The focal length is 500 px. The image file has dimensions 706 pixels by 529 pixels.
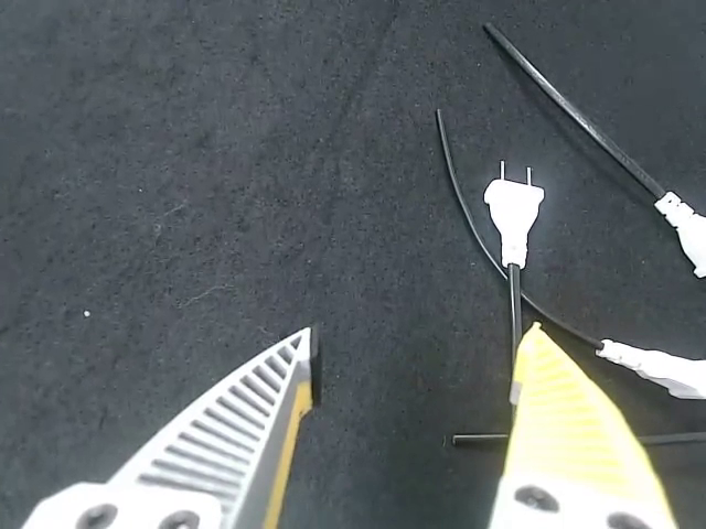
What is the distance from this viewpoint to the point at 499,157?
0.784 feet

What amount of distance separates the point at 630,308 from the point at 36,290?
9.55 inches

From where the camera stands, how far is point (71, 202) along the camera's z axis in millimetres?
207

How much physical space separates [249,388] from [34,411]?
0.392 feet

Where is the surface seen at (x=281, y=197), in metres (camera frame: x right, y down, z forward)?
(-0.026, -0.027, 0.218)

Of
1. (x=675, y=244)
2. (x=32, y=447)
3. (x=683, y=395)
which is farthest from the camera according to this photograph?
(x=675, y=244)

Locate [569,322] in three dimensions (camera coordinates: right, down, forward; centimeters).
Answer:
(9.6, 2.7, 21.2)

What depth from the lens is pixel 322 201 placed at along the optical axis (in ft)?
0.722

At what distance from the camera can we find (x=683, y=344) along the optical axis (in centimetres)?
21.4

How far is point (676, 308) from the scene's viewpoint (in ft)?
0.723

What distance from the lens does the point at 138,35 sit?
24.1 cm

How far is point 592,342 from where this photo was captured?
208mm

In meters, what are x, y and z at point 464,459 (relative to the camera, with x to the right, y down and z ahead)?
(0.046, 0.075, 0.188)

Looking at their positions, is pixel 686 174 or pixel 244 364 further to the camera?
pixel 686 174

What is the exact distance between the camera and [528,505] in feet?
0.243

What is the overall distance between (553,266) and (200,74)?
0.184 m

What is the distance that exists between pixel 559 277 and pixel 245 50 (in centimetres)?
18.1

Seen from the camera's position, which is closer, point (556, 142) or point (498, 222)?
point (498, 222)

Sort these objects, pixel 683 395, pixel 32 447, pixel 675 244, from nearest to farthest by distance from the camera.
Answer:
pixel 32 447
pixel 683 395
pixel 675 244

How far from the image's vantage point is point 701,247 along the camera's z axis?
0.733ft

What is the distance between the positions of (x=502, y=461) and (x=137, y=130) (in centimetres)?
20.3

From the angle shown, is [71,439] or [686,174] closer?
[71,439]

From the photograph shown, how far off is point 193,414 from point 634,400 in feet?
0.604
